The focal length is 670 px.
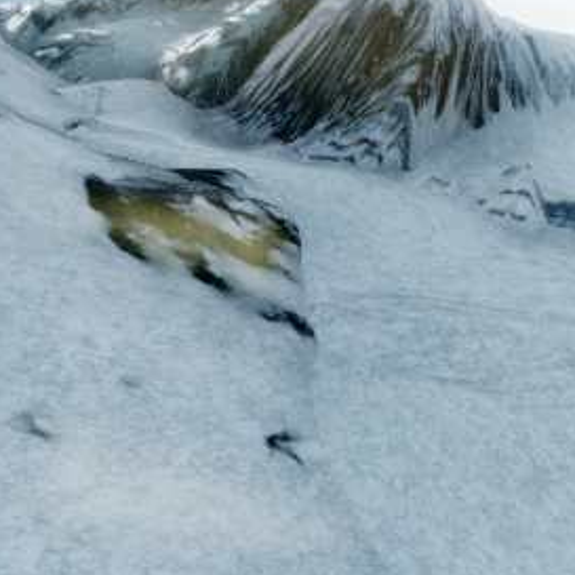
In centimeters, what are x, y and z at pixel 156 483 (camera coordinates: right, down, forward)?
(-47, 70, 232)

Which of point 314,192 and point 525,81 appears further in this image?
point 525,81

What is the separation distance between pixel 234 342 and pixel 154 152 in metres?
3.52

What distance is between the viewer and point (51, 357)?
2.66m

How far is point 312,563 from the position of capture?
235 centimetres

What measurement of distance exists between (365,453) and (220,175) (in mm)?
3627

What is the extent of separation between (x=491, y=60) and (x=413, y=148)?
7.16ft

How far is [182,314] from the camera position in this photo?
3.64 meters

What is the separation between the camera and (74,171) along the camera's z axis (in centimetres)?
464

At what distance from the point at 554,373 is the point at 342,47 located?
17.6 ft

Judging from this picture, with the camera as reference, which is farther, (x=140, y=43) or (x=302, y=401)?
(x=140, y=43)

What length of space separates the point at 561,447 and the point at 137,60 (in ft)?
28.8

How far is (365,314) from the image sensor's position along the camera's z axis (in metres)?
4.67

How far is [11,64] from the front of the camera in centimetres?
901

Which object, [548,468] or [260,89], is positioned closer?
[548,468]

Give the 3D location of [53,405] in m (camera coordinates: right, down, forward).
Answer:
(-0.88, 0.44, 2.39)

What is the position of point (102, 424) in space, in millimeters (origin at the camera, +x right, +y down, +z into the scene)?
(-710, 523, 2450)

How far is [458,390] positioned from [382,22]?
5.57 m

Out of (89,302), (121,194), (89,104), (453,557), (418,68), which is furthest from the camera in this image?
(89,104)

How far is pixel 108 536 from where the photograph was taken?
6.45 feet

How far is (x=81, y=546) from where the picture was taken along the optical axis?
1865mm

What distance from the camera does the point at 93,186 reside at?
4485 millimetres

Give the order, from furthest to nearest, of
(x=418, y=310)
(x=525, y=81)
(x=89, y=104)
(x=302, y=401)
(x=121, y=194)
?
(x=525, y=81) → (x=89, y=104) → (x=418, y=310) → (x=121, y=194) → (x=302, y=401)
